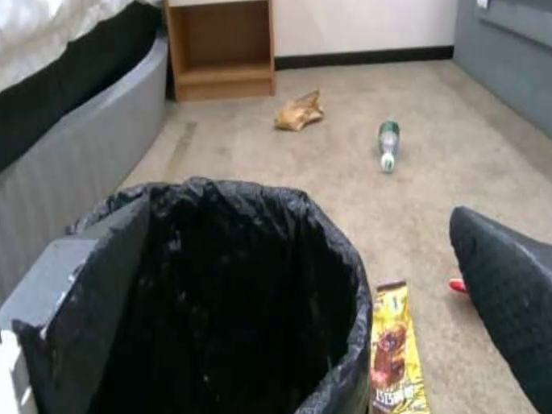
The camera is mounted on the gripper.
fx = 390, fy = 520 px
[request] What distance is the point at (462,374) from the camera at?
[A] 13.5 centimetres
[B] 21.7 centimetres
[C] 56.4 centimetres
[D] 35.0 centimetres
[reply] C
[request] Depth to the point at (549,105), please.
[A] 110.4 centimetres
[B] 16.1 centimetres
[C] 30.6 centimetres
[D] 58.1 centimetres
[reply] A
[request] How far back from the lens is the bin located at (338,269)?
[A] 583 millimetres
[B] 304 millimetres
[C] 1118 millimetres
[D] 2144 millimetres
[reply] B
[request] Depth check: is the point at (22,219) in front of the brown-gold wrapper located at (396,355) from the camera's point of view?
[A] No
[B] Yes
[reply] A
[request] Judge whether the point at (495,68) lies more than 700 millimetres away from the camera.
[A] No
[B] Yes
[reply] B
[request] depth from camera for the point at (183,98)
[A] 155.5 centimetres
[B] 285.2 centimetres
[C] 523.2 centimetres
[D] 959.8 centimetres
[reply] A
